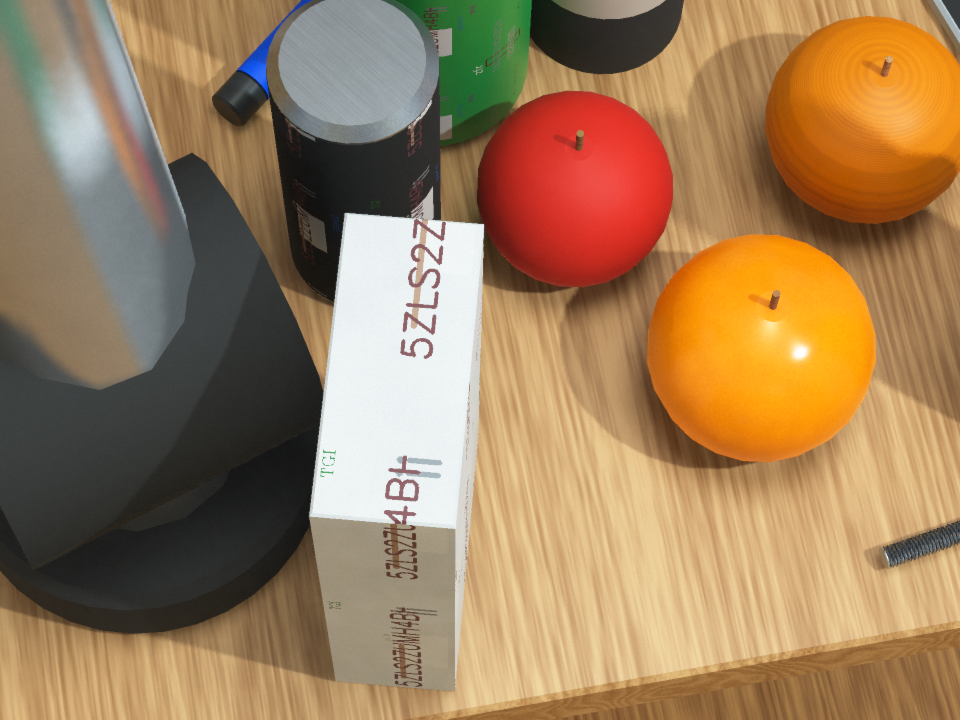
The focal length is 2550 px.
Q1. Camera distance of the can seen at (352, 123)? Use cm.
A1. Its depth is about 76.9 centimetres.

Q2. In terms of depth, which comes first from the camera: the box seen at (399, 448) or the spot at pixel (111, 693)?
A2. The box seen at (399, 448) is closer.

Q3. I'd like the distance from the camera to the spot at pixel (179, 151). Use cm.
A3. It's about 91.4 centimetres away.

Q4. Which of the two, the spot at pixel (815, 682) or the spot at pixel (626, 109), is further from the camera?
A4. The spot at pixel (815, 682), by depth.

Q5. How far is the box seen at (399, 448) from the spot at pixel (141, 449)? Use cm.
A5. roughly 9.5 centimetres

